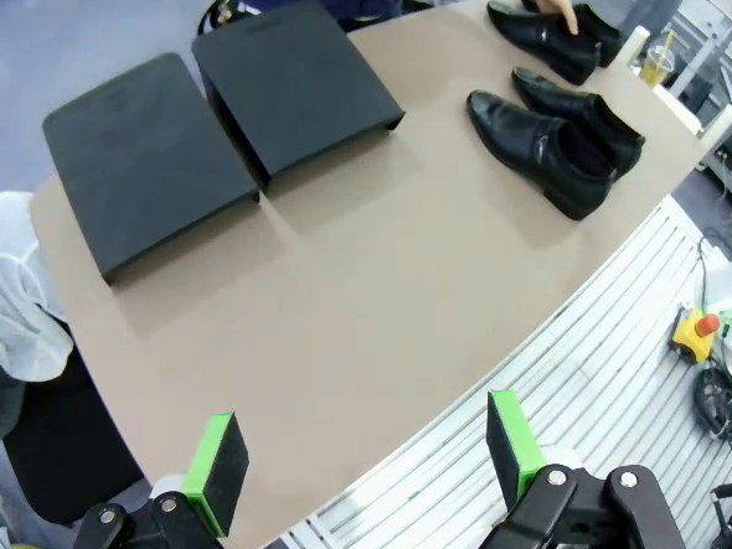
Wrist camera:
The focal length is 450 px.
Seen from the camera, which is farther off, the spot at pixel <241, 125> or the spot at pixel <622, 149>?
The spot at pixel <622, 149>
Is the spot at pixel <396, 547> set back farther from the camera than the spot at pixel <620, 42>? Return a boolean.
False
Range to the red stop button located at <691, 331>? Roughly is fine.
68 cm
Between the red stop button located at <691, 331> and the spot at pixel <235, 84>, how far is it? Roughly is fine.
86 cm
The spot at pixel <620, 42> is how far from the spot at pixel <241, 125>? Roughly is fine.
82 cm
If you measured straight from the spot at pixel <267, 41> to the spot at pixel <622, 149> with a ruler, what would you get? Roughly is fine.
57 cm
